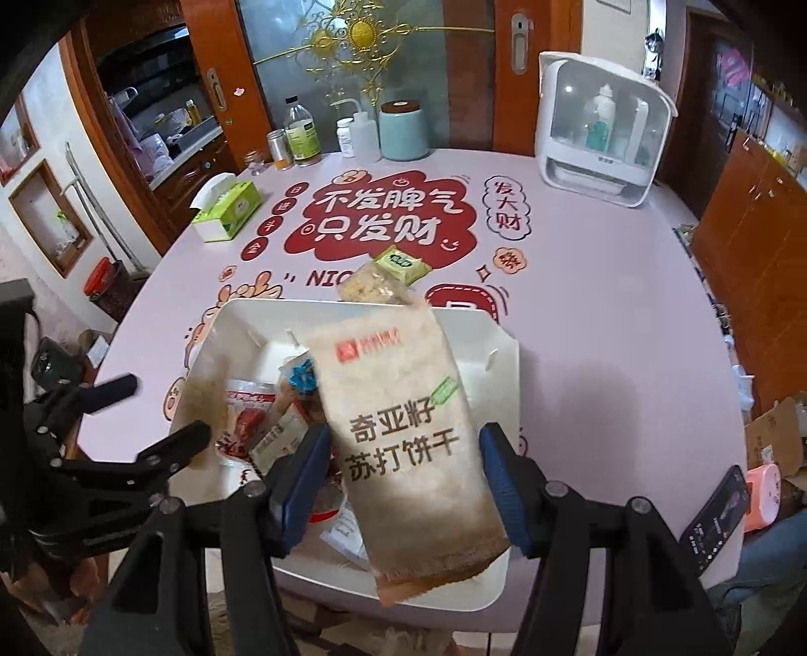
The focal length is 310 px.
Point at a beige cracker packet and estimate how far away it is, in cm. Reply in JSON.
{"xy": [388, 377], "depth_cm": 11.7}
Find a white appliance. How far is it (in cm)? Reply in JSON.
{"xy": [612, 167], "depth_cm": 41.3}
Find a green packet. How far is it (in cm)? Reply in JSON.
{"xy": [404, 267], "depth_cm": 40.3}
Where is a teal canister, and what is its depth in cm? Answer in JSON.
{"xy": [402, 119], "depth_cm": 52.5}
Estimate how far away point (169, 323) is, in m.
0.43
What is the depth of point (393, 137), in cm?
56.6
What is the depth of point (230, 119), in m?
0.62
